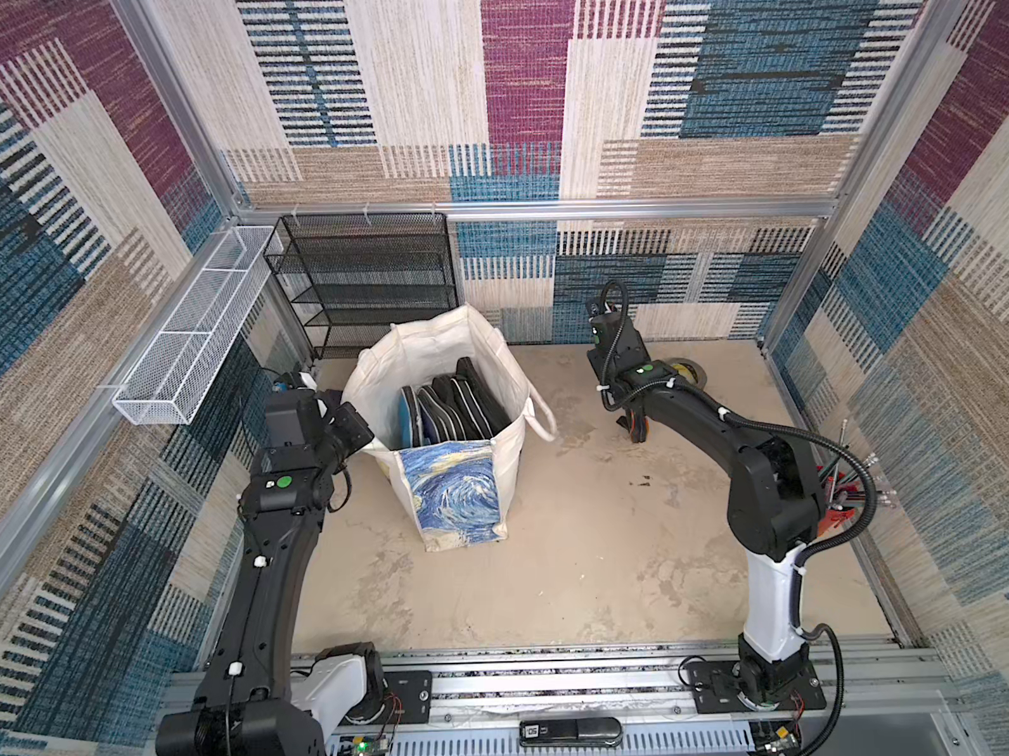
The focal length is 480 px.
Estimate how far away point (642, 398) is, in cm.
69.3
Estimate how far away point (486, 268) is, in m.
1.098
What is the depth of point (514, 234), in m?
1.027
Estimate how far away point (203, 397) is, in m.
0.699
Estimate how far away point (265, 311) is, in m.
1.083
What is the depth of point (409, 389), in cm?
95.4
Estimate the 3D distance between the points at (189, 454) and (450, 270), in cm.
60.1
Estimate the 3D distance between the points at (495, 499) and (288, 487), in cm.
37.3
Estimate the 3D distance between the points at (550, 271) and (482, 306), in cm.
18.8
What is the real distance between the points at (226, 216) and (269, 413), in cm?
60.0
